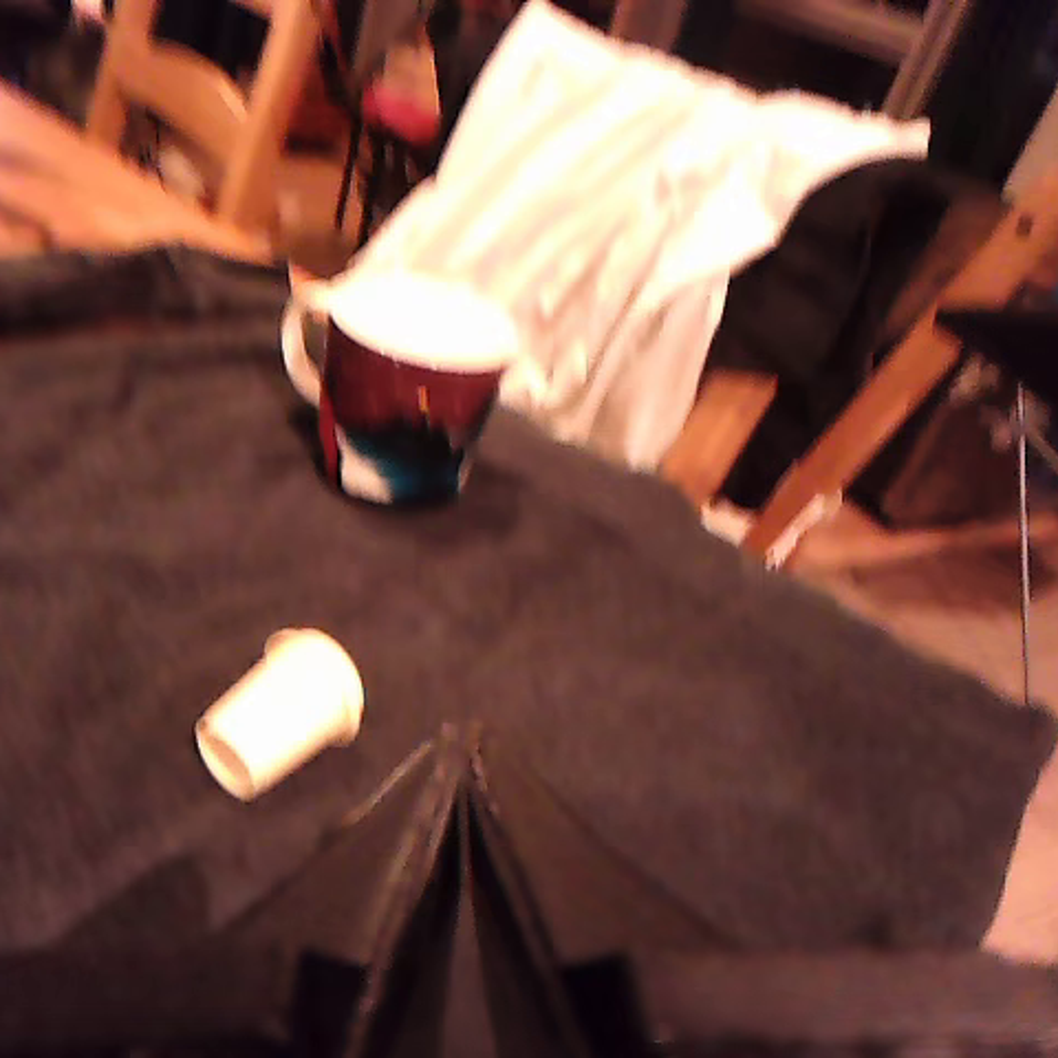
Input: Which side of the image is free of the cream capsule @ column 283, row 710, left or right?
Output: right
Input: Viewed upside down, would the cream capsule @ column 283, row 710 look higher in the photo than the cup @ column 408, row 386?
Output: yes
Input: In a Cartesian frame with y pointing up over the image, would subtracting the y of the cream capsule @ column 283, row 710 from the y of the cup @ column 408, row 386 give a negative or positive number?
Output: positive
